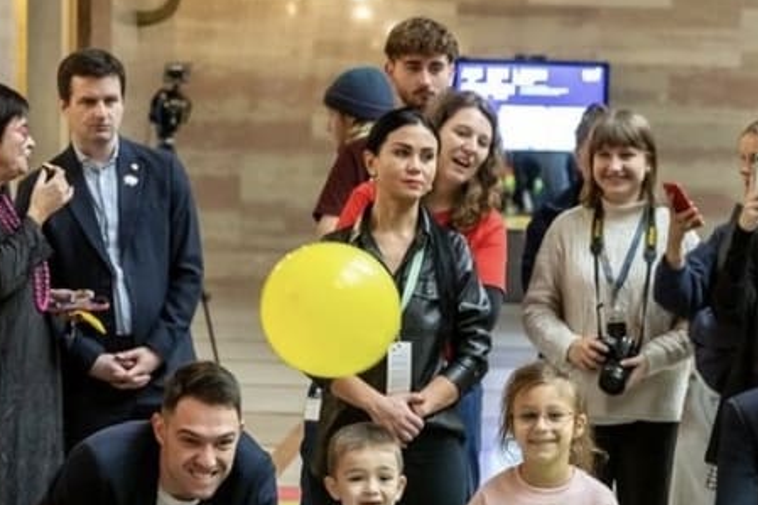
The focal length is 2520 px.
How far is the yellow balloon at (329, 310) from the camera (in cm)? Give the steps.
Opposite edges: (257, 310), (401, 310)
Physical span ≈ 30.1 cm
Apparent span = 401 − 257 = 144 px
Distance from the camera = focal length × physical span / apparent span = 2520 × 30.1 / 144 = 526.8 cm
